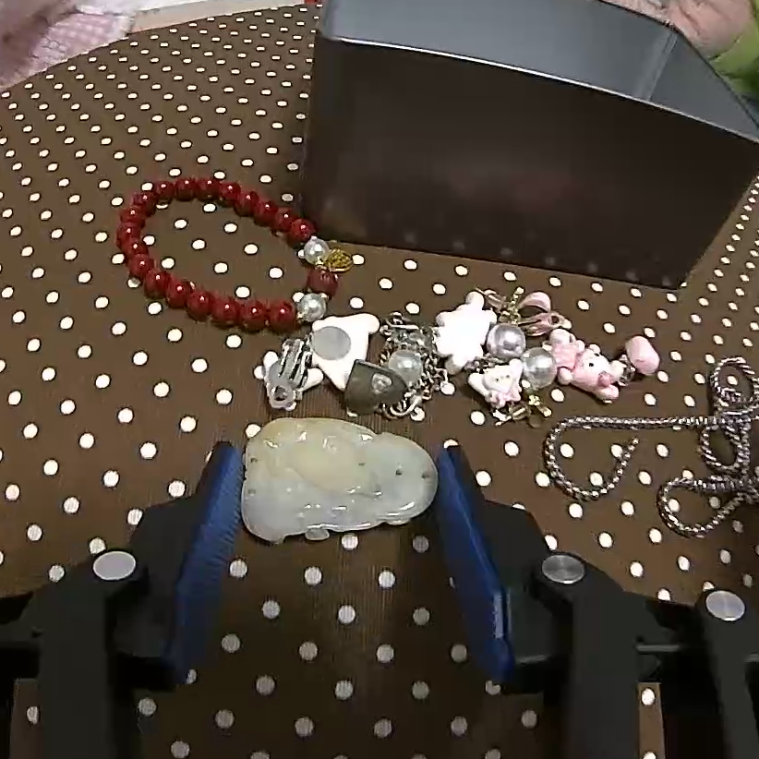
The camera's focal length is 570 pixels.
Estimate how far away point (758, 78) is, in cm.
94.8
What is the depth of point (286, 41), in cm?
25.9
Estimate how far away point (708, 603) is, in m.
0.062
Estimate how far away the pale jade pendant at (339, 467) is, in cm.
13.0
